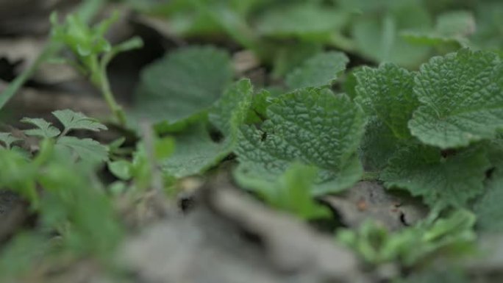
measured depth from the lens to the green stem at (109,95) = 367 millimeters
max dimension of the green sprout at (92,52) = 43 millimeters
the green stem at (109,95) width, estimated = 3 millimeters
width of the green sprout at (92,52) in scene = 26 millimeters
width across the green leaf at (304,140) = 40 millimeters
